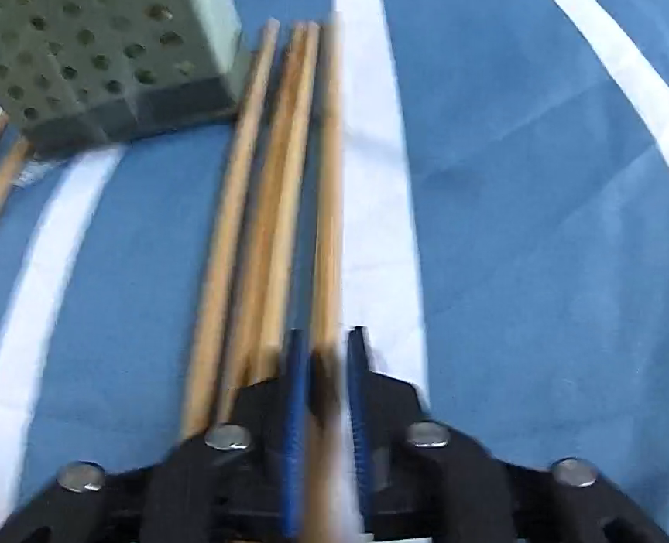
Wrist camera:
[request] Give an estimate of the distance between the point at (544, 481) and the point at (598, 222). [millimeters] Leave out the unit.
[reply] 105
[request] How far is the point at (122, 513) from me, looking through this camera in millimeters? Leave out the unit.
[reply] 65
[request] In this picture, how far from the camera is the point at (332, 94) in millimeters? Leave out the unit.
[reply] 201
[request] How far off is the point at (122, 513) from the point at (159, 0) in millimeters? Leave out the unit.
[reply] 173
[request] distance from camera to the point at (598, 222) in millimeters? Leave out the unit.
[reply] 143
